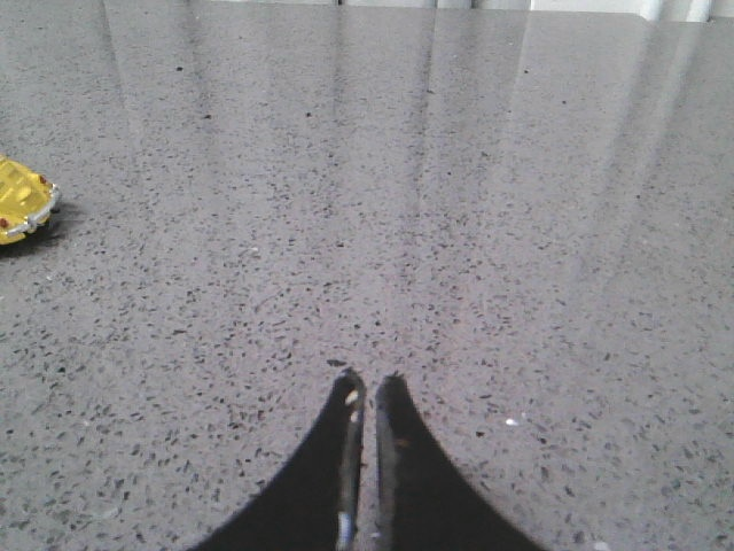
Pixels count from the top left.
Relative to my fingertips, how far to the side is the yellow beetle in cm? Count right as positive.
-13.6
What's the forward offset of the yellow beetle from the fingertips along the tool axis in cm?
12.5
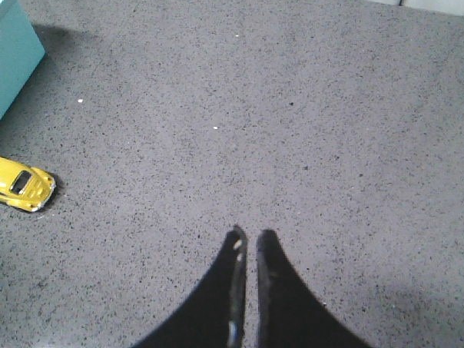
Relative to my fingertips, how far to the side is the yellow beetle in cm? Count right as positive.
-22.0
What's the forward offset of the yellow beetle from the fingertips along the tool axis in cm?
25.0
